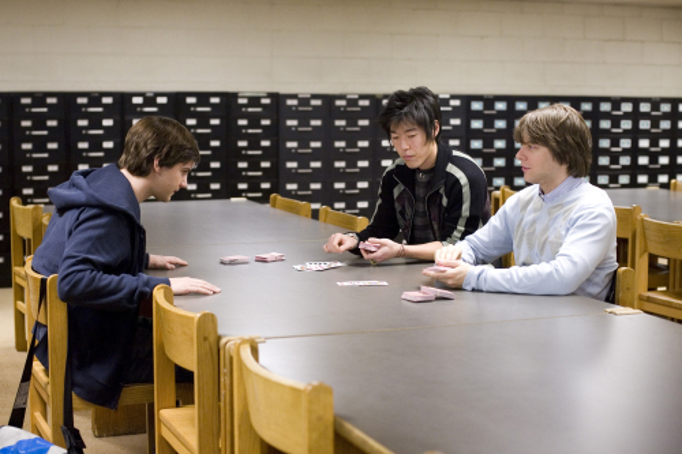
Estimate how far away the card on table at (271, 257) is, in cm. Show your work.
Edges: (254, 259), (284, 256)
Physical size: about 10.6 cm
Size in the image = sqrt((284 - 254)^2 + (259 - 256)^2) = 30 px
Focal length: about 810 px
Distance = focal length * physical size / size in the image = 810 * 10.6 / 30 = 286.2 cm
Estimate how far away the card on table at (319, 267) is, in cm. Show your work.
Edges: (293, 267), (345, 265)
Physical size: about 17.2 cm
Size in the image = sqrt((345 - 293)^2 + (267 - 265)^2) = 52 px
Distance = focal length * physical size / size in the image = 810 * 17.2 / 52 = 267.9 cm
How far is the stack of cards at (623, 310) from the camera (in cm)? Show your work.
Edges: (604, 311), (642, 311)
Physical size: about 9.2 cm
Size in the image = 642 - 604 = 38 px
Distance = focal length * physical size / size in the image = 810 * 9.2 / 38 = 196.1 cm
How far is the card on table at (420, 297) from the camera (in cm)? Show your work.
Edges: (401, 297), (435, 297)
Physical size: about 9.1 cm
Size in the image = 435 - 401 = 34 px
Distance = focal length * physical size / size in the image = 810 * 9.1 / 34 = 216.8 cm
